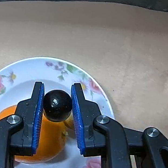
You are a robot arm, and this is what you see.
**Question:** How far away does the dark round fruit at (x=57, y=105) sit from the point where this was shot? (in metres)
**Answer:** 0.114 metres

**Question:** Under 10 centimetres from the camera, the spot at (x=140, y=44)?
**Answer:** No

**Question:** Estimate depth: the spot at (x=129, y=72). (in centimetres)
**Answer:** 20.5 centimetres

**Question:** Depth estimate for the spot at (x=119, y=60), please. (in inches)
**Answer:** 8.3 inches

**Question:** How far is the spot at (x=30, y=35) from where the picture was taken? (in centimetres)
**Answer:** 24.3 centimetres

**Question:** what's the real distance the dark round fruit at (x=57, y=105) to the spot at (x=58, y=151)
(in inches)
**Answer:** 2.5 inches

